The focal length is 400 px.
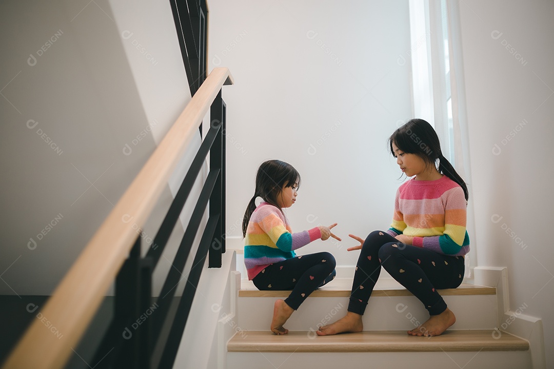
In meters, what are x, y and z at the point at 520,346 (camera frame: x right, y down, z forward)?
(0.74, 0.49, 1.21)

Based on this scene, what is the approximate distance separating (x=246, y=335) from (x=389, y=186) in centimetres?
145

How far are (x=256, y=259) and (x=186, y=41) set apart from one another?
2.90 ft

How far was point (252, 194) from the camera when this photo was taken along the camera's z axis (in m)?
2.52

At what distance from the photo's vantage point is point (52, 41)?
1.17 m

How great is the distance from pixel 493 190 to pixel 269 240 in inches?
35.7

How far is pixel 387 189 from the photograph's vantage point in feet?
8.13

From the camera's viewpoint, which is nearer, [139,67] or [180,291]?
[139,67]

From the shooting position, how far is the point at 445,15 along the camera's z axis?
1982mm

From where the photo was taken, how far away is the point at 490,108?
1534 millimetres

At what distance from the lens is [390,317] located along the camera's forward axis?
4.79ft

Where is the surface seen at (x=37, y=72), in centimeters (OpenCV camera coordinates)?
(-74, -35, 122)

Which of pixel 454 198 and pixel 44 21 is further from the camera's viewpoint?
pixel 454 198

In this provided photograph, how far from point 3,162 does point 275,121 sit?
1542 millimetres

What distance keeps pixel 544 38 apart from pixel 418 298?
0.93 meters

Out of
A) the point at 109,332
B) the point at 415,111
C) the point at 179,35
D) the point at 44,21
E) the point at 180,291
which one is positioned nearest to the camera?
the point at 109,332

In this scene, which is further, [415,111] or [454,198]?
[415,111]

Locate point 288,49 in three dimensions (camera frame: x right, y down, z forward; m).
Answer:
(0.08, -0.89, 2.61)

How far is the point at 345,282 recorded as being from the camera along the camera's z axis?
2.04 metres

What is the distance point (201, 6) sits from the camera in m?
1.55

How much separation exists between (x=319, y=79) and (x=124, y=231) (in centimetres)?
219

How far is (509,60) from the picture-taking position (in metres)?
1.40

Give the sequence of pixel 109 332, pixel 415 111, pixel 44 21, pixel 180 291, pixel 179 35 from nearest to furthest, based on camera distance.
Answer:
pixel 109 332 < pixel 44 21 < pixel 179 35 < pixel 180 291 < pixel 415 111
